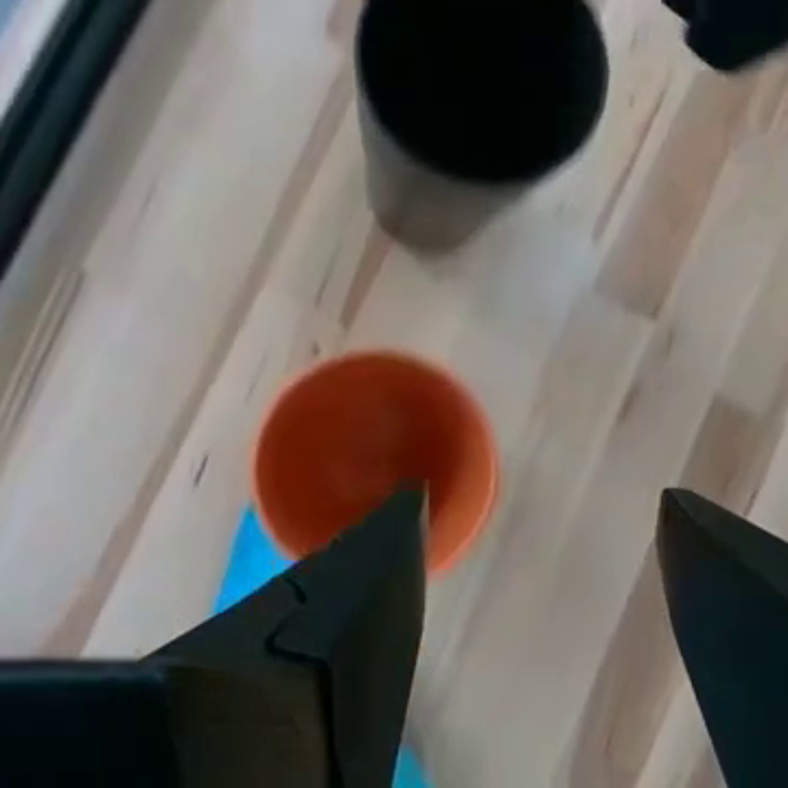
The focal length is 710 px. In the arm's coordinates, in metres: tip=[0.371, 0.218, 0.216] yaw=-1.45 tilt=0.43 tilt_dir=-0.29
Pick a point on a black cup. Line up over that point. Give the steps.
Black cup: pixel (480, 108)
Where the gripper would land: (445, 470)
Gap right in the image ≈ 0.017 m
Gap up in the image ≈ 0.147 m
Image right, in the arm's axes = (cos(yaw), sin(yaw)) = (cos(-1.45), sin(-1.45)) = (0.121, -0.993)
Image up, in the arm's axes = (-sin(yaw), cos(yaw)) = (0.993, 0.121)
Move = gap right * image right + gap up * image up = 0.017 * (0.121, -0.993) + 0.147 * (0.993, 0.121) = (0.148, 0.001) m
New position = tip + move = (0.371, 0.218) + (0.148, 0.001) = (0.519, 0.219) m
Distance to move = sqrt(0.148^2 + 0.001^2) = 0.148 m
Lined up to begin with (within 0.02 m)? 0.148 >= 0.02, so no
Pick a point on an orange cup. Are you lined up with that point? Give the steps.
Orange cup: pixel (371, 456)
Where the gripper would land: (445, 470)
Gap right in the image ≈ -0.028 m
Gap up in the image ≈ 0.003 m
Image right, in the arm's axes = (cos(yaw), sin(yaw)) = (cos(-1.45), sin(-1.45)) = (0.121, -0.993)
Image up, in the arm's axes = (-sin(yaw), cos(yaw)) = (0.993, 0.121)
Move = gap right * image right + gap up * image up = -0.028 * (0.121, -0.993) + 0.003 * (0.993, 0.121) = (0.000, 0.028) m
New position = tip + move = (0.371, 0.218) + (0.000, 0.028) = (0.371, 0.246) m
Distance to move = sqrt(0.000^2 + 0.028^2) = 0.028 m
Lined up (within 0.02 m)? 0.028 >= 0.02, so no
